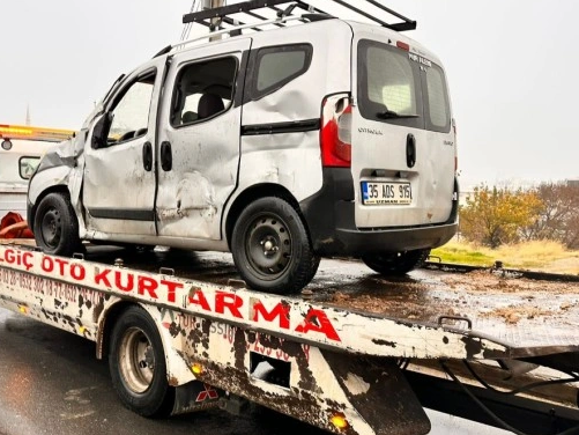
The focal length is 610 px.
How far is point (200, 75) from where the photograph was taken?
15.5ft

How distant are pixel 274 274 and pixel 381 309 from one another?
0.78 metres

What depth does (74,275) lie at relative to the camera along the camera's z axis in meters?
5.06

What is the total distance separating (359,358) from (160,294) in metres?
1.55

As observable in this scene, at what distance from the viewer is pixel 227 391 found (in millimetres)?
3943

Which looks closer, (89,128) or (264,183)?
(264,183)

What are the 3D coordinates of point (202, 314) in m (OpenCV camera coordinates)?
(-0.56, 0.62, 3.92)

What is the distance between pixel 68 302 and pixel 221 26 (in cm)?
277

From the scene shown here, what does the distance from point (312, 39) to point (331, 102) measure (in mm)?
486

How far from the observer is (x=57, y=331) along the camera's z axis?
7051 mm

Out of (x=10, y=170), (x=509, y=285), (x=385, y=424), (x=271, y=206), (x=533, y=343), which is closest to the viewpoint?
(x=533, y=343)

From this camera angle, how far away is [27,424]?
428 centimetres

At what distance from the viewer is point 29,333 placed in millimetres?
6899

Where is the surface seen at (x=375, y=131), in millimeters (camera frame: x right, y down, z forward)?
(533, -541, 3899)

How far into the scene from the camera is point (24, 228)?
693cm

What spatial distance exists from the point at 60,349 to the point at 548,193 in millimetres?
16075

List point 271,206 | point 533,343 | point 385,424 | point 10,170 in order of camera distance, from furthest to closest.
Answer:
point 10,170 > point 271,206 > point 385,424 > point 533,343

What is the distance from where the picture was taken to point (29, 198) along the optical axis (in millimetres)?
5936

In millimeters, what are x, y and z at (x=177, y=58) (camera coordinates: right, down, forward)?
(-882, -1251, 4766)

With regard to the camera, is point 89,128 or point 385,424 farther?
point 89,128

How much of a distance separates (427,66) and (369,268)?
6.28ft

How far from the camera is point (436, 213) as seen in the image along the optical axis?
4498mm

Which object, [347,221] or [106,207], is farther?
[106,207]
